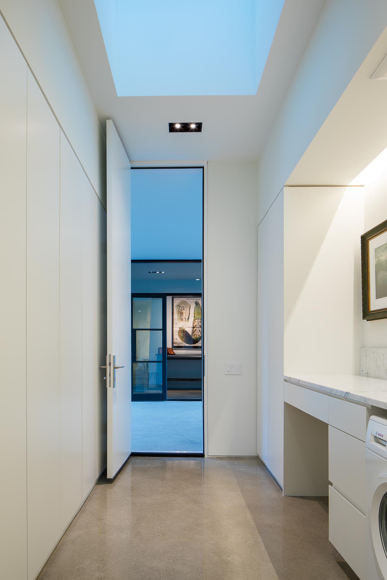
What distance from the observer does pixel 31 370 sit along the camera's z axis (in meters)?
1.73

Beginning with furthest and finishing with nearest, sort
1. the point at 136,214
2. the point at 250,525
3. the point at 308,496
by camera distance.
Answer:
the point at 136,214 → the point at 308,496 → the point at 250,525

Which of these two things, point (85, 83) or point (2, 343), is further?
point (85, 83)

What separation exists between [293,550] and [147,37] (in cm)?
309

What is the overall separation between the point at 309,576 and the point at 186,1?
3300mm

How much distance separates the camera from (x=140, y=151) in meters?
3.76

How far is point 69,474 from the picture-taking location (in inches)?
89.2

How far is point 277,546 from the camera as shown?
7.05 feet

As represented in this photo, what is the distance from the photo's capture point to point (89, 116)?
2.82 metres

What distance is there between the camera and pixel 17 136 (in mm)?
1588

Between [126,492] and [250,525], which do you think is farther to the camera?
[126,492]

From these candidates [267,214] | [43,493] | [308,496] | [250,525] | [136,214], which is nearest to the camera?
[43,493]

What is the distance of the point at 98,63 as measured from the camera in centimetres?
251

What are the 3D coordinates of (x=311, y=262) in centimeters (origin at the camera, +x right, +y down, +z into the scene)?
(79, -19, 290)

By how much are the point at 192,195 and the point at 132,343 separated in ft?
13.1

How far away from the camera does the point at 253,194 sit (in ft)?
13.0

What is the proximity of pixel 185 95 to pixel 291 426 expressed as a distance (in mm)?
2255

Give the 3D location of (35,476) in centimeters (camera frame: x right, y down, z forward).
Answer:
(-64, 75, 176)

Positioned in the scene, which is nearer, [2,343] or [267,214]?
[2,343]

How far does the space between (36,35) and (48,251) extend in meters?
0.88

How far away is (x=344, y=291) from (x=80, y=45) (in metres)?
2.16

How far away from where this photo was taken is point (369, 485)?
1.54m

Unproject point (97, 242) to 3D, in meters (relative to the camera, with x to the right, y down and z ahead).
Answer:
(-0.68, -0.33, 3.08)
